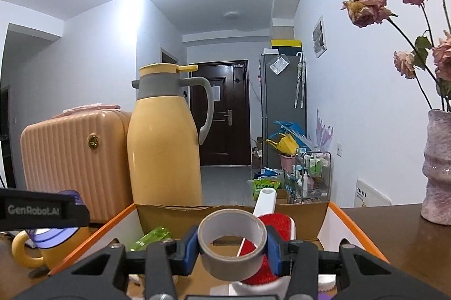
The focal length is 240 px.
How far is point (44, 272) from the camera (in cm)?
26.2
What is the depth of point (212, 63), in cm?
432.7
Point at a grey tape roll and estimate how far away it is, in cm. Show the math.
Pixel: (239, 223)
Opposite edges: (232, 208), (232, 281)
Span in pixels = 281 − 208 = 73 px
Physical span ≈ 4.2 cm
Depth = focal length × physical span / span in pixels = 240 × 4.2 / 73 = 13.8 cm
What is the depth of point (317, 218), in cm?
36.4
